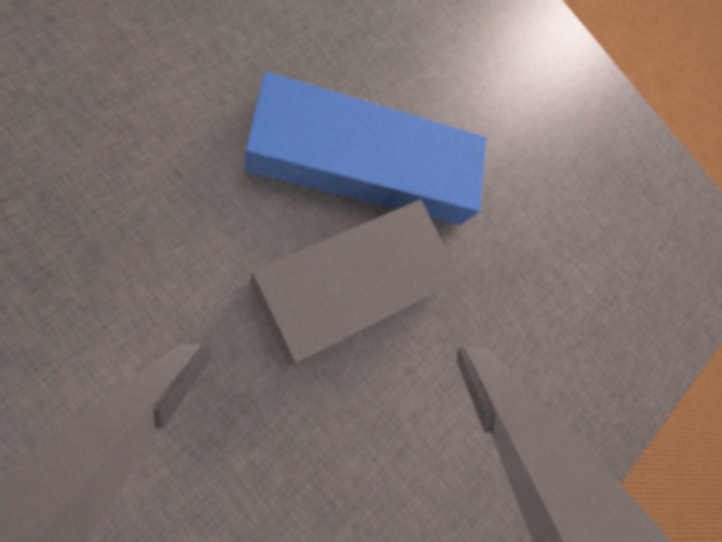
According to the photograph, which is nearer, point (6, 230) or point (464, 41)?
point (6, 230)

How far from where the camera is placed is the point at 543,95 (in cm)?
39.7

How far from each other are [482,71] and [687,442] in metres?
1.556

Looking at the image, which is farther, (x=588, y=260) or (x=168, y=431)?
(x=588, y=260)

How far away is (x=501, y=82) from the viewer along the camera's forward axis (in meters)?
0.388

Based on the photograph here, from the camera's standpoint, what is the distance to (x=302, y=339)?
0.874ft

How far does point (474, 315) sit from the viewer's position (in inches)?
13.23

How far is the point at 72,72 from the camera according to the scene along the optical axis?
11.85 inches

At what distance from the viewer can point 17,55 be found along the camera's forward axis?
0.295 m

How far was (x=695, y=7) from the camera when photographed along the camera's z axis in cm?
194.2

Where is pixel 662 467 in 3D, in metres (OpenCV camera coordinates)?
(0.881, 0.576, 1.429)

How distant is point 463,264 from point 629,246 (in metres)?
0.147

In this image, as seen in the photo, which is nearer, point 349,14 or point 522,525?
point 522,525

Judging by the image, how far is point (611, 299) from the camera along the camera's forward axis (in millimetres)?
369

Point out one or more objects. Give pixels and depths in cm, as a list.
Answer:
- block (351,281): 28.1 cm

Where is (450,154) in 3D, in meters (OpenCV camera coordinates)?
(0.060, -0.078, 0.325)

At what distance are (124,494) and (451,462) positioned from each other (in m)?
0.189

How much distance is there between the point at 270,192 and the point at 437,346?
0.149 m
